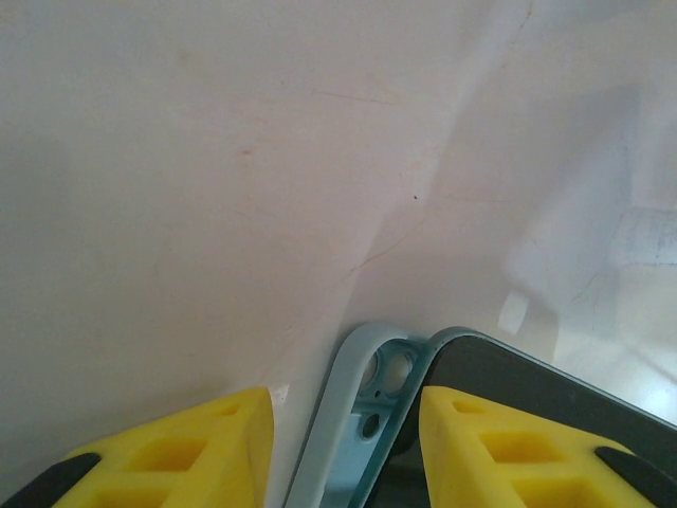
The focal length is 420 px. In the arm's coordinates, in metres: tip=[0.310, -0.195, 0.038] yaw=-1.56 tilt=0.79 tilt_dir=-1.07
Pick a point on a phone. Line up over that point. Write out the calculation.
Phone: at (478, 365)
Where the gripper would land: (290, 379)
Error right in the picture ≈ 0.038 m
Error up in the picture ≈ 0.003 m
Picture right, in the arm's axes = (cos(yaw), sin(yaw)) = (cos(-1.56), sin(-1.56)) = (0.011, -1.000)
Picture up, in the arm's axes = (-sin(yaw), cos(yaw)) = (1.000, 0.011)
Move = error right × picture right + error up × picture up = 0.038 × (0.011, -1.000) + 0.003 × (1.000, 0.011) = (0.003, -0.038) m
New position = tip + move = (0.310, -0.195) + (0.003, -0.038) = (0.313, -0.233) m
Length of the move = √(0.003² + (-0.038)²) = 0.038 m
Lined up before the move (within 0.02 m)? 0.038 ≥ 0.02, so no
